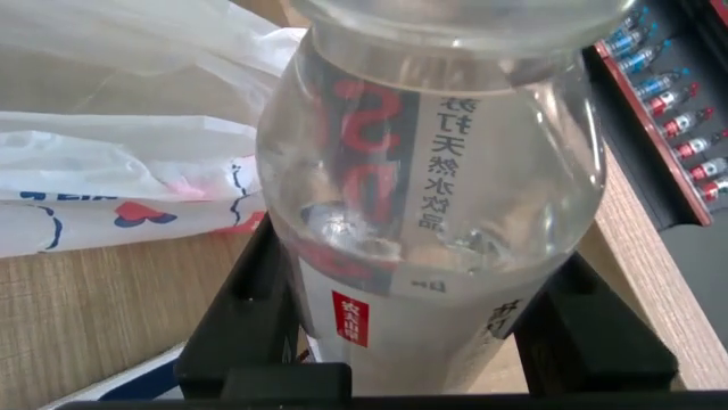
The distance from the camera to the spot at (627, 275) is 7.7 inches.
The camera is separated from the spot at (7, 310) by 6.4 inches.
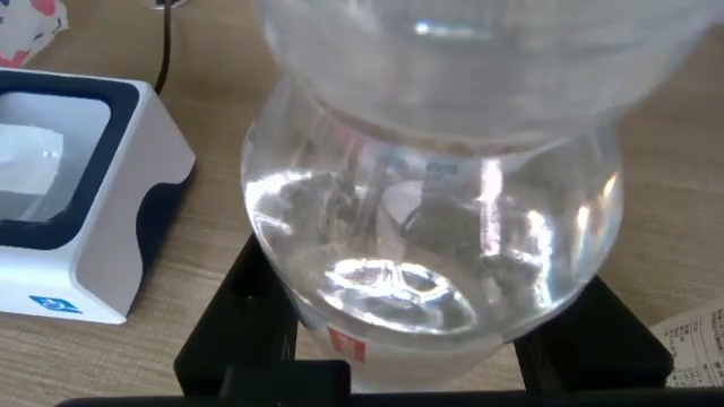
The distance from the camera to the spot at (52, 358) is 6.4 inches.
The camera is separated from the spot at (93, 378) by 6.3 inches.
